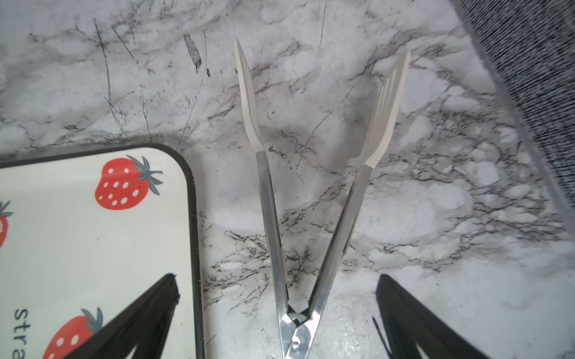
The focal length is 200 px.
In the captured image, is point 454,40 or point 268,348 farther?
point 454,40

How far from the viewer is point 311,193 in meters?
0.194

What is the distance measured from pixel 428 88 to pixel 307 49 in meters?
0.132

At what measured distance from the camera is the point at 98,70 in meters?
0.207

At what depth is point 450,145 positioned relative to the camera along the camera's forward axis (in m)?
0.204

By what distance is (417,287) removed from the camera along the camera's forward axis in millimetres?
185

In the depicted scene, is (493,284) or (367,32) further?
(367,32)

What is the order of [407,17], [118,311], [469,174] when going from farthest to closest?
[407,17]
[469,174]
[118,311]

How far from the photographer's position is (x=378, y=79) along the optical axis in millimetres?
212

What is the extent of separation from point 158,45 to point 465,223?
1.160 ft

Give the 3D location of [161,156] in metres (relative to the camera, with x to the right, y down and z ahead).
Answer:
(-0.117, -0.020, 0.180)

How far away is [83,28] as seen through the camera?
0.213 m

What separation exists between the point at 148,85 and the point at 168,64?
31 millimetres

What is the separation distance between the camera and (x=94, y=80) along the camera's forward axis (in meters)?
0.205

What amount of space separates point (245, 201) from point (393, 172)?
0.477ft

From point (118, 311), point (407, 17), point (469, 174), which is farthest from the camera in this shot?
point (407, 17)

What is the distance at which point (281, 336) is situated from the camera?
0.505ft

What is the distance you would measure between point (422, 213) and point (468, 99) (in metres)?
0.122

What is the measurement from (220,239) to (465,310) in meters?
0.221

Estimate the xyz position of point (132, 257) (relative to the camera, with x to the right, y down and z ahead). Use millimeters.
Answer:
(-140, 66, 178)

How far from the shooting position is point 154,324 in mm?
77

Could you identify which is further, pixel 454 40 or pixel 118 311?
pixel 454 40

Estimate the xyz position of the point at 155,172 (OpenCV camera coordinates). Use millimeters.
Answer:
(-127, -7, 188)
